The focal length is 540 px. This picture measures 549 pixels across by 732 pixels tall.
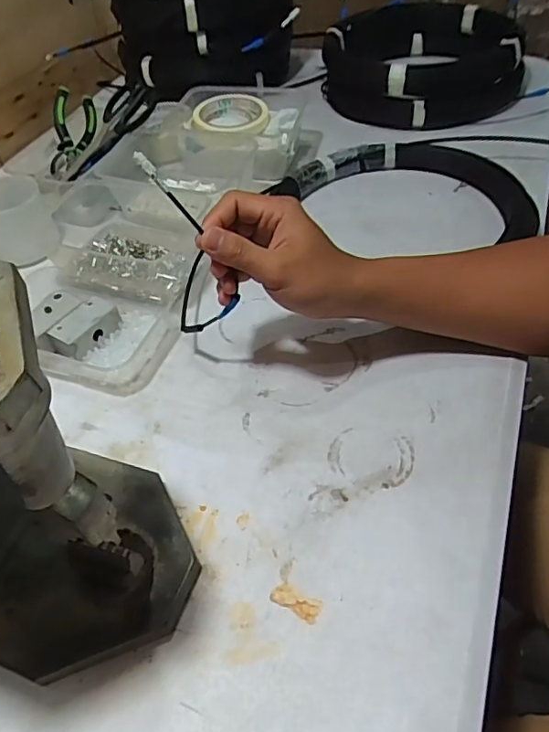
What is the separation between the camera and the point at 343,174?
68.6 cm

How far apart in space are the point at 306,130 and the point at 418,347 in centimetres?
43.8

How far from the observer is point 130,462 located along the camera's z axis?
17.52 inches

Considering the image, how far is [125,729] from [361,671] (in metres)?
0.144

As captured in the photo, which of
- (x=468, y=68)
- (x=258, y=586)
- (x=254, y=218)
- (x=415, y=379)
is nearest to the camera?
(x=258, y=586)

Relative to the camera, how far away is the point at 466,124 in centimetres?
73.2

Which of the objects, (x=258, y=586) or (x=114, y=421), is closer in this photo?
(x=258, y=586)

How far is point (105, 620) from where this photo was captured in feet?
1.134

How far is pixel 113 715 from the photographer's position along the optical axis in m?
0.321

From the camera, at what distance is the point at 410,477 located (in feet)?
1.321

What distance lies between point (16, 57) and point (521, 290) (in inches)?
37.60

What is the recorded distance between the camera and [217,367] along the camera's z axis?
0.508 metres

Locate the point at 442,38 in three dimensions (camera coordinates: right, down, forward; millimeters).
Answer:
(266, -518, 860)

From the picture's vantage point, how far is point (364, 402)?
0.457m

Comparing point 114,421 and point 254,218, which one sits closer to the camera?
point 254,218

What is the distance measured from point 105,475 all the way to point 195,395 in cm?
10.9

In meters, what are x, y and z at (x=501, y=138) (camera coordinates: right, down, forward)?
(0.274, -0.275, 0.656)

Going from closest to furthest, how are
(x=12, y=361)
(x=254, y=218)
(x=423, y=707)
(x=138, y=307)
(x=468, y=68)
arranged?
(x=12, y=361)
(x=423, y=707)
(x=254, y=218)
(x=138, y=307)
(x=468, y=68)

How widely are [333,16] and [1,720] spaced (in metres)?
1.116

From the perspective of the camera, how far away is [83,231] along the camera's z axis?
2.260 feet

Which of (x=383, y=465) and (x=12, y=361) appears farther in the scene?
(x=383, y=465)

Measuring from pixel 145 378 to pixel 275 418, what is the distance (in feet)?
0.444

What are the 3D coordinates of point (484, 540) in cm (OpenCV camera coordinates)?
(14.3, 11.9, 36.5)
